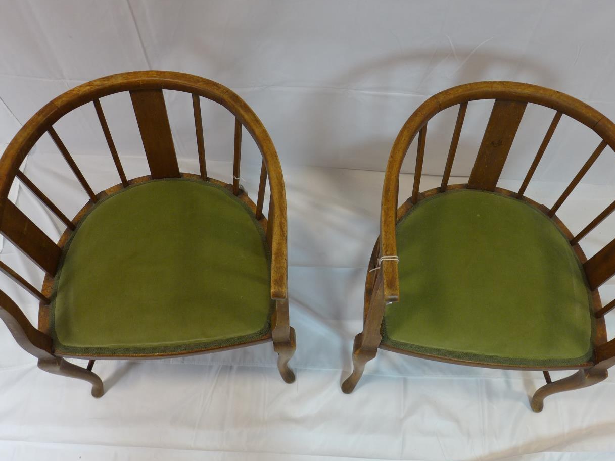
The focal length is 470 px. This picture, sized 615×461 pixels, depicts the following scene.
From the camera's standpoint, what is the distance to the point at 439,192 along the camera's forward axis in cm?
107

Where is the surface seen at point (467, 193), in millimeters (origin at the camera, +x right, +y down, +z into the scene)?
(369, -86, 1067)

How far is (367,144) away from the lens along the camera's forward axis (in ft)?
4.61

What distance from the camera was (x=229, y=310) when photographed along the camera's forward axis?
36.9 inches

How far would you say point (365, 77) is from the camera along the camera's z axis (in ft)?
3.86

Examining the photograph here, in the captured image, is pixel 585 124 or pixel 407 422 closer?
pixel 585 124

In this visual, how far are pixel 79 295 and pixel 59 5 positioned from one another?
0.65m

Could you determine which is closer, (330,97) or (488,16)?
(488,16)

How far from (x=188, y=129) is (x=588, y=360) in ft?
3.84

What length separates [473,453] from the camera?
117cm

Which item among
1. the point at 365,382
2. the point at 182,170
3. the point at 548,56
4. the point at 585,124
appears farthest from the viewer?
the point at 182,170

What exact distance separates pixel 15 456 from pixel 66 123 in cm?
90

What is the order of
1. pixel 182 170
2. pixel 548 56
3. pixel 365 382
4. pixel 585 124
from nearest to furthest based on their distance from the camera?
pixel 585 124 < pixel 548 56 < pixel 365 382 < pixel 182 170

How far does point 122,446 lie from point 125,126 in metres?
0.88

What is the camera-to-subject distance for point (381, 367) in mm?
1264

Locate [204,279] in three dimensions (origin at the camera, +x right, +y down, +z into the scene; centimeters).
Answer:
(-21, 10, 97)

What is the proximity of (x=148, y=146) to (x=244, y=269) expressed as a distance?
354mm

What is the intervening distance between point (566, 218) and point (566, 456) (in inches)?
27.2

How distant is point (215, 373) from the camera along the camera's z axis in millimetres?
1268

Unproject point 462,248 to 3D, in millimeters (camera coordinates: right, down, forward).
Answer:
(327, 37, 982)

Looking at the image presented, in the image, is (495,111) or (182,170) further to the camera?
(182,170)

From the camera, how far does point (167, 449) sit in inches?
46.8

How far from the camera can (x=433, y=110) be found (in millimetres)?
878
